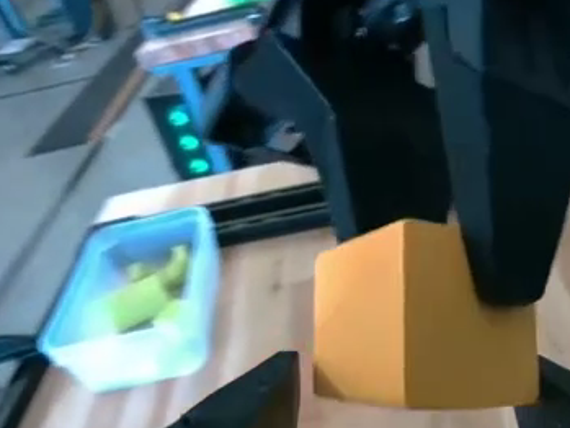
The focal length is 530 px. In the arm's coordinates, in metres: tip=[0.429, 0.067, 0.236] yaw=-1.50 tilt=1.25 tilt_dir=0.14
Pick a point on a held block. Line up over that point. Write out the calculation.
Held block: at (422, 316)
Going straight down, the gripper lands at: (414, 379)
Gap right in the picture ~ 0.004 m
Gap up in the picture ~ -0.010 m (as if seen from straight overhead; perspective puts the point's pixel above the landing spot)
Picture right, in the arm's axes = (cos(yaw), sin(yaw)) = (cos(-1.50), sin(-1.50)) = (0.071, -0.997)
Picture up, in the arm's axes = (-sin(yaw), cos(yaw)) = (0.997, 0.071)
Move = gap right * picture right + gap up * picture up = 0.004 * (0.071, -0.997) + (-0.010) * (0.997, 0.071) = (-0.010, -0.005) m
Target = tip + move = (0.429, 0.067) + (-0.010, -0.005) = (0.419, 0.062) m
Distance to move = sqrt((-0.010)**2 + (-0.005)**2) = 0.011 m
Lined up before the move (within 0.02 m)? 0.011 < 0.02, so yes
